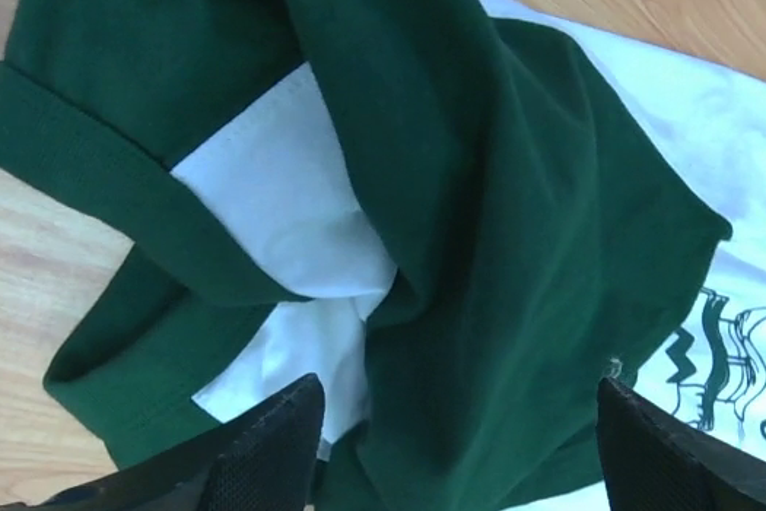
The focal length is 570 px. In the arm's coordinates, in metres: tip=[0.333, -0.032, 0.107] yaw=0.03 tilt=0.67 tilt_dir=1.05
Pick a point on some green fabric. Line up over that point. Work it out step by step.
Green fabric: at (467, 225)
Where the gripper would land: (400, 334)
Gap right in the picture ≈ 0.019 m
Gap up in the picture ≈ 0.037 m
Picture right, in the arm's axes = (cos(yaw), sin(yaw)) = (cos(0.03), sin(0.03)) = (1.000, 0.030)
Picture up, in the arm's axes = (-sin(yaw), cos(yaw)) = (-0.030, 1.000)
Move = gap right × picture right + gap up × picture up = 0.019 × (1.000, 0.030) + 0.037 × (-0.030, 1.000) = (0.018, 0.038) m
Goal = tip + move = (0.333, -0.032) + (0.018, 0.038) = (0.351, 0.006) m
Length of the move = √(0.018² + 0.038²) = 0.042 m
Already lined up (within 0.02 m)? 0.042 ≥ 0.02, so no
